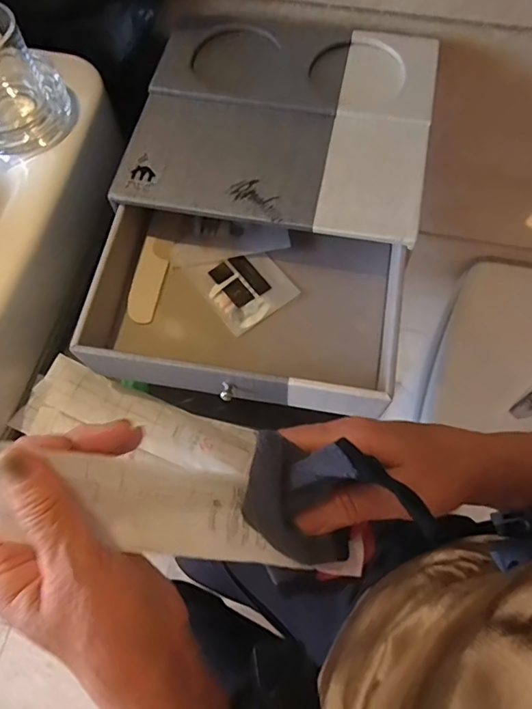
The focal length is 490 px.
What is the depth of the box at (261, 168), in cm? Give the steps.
Edge pixels: (283, 24), (226, 399)
Physical span ≈ 33.1 cm
Span in pixels = sqrt((283 - 226)^2 + (399 - 24)^2) = 379 px
Distance = focal length * physical span / span in pixels = 490 * 33.1 / 379 = 42.8 cm
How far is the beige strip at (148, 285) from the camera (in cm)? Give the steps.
Edge pixels: (161, 239), (135, 323)
Physical span ≈ 7.8 cm
Span in pixels = sqrt((161 - 135)^2 + (323 - 239)^2) = 88 px
Distance = focal length * physical span / span in pixels = 490 * 7.8 / 88 = 43.4 cm
